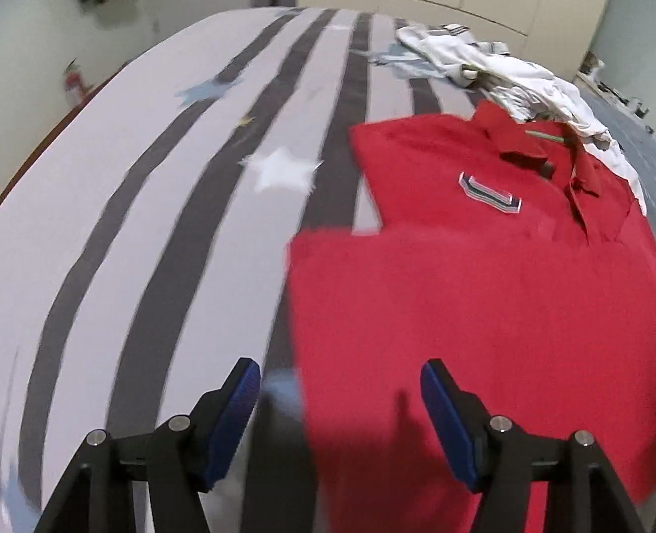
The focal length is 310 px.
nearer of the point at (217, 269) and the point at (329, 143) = The point at (217, 269)
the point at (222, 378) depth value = 6.2 in
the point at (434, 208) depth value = 8.9 in
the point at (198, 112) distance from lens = 12.1 in
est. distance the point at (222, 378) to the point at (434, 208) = 7.7 in
